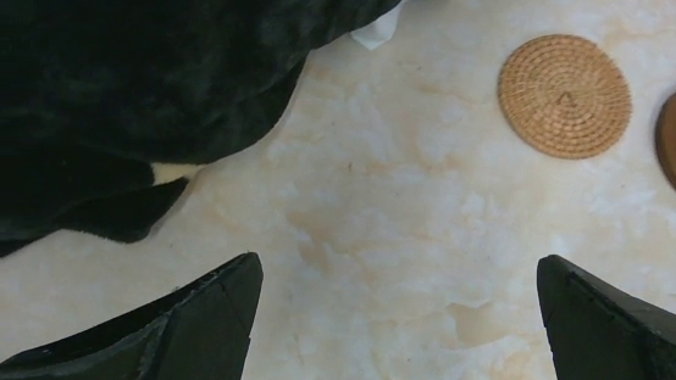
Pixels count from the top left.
Say the depth of the tan woven coaster.

The tan woven coaster is at a depth of 35 centimeters.

Give me the width of the tan woven coaster, please.

The width across the tan woven coaster works out to 10 centimeters.

